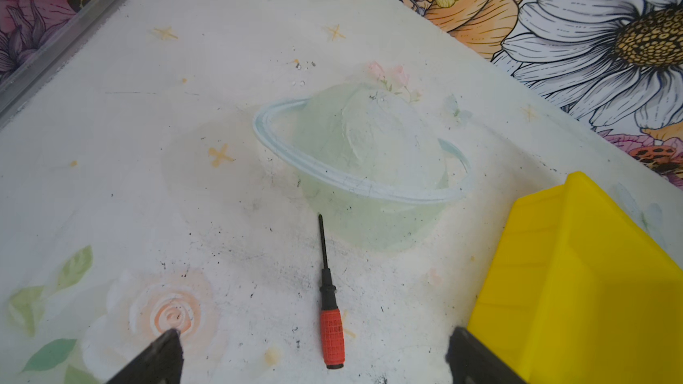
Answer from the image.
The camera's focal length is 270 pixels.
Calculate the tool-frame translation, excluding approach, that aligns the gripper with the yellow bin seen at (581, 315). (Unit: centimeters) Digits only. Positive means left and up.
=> [-32.9, -19.1]
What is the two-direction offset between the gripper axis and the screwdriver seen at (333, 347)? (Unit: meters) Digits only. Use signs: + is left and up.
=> [-0.014, -0.118]
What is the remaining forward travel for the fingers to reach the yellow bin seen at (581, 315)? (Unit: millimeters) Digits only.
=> 172
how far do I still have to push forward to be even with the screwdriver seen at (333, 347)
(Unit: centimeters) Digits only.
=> 8.4
